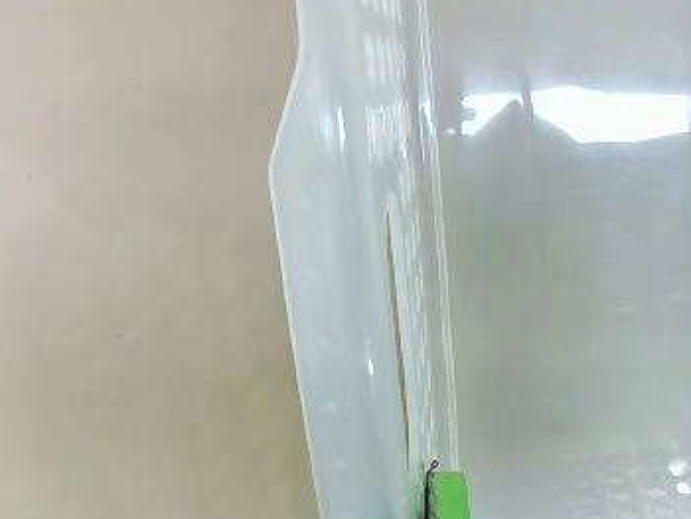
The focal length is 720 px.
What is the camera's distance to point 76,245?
0.197 meters

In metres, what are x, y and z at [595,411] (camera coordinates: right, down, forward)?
(0.066, 0.040, 0.179)

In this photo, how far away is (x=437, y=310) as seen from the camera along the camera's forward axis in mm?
177

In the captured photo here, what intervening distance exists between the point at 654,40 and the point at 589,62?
0.058 feet

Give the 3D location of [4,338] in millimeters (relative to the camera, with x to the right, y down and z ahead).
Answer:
(-109, 24, 210)

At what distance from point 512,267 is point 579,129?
38mm

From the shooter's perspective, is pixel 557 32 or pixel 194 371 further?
pixel 194 371

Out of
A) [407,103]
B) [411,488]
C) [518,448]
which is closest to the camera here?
[411,488]

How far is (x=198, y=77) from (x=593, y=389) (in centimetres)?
13.1

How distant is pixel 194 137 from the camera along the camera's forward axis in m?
0.183

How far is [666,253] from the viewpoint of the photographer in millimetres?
170

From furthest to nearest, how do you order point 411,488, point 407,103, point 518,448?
1. point 518,448
2. point 407,103
3. point 411,488

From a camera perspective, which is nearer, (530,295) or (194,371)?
(530,295)

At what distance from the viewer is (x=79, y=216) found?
0.194 metres

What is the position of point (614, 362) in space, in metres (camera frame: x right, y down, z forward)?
(0.070, 0.026, 0.176)

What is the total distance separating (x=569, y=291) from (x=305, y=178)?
103mm

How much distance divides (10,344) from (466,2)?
0.167 metres

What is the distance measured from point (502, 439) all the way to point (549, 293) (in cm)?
4.2

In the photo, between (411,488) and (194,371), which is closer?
(411,488)

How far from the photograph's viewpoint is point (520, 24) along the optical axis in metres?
0.162

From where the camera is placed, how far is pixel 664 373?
17.5cm

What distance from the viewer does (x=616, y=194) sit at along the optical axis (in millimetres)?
167

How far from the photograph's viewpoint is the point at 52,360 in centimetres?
20.9
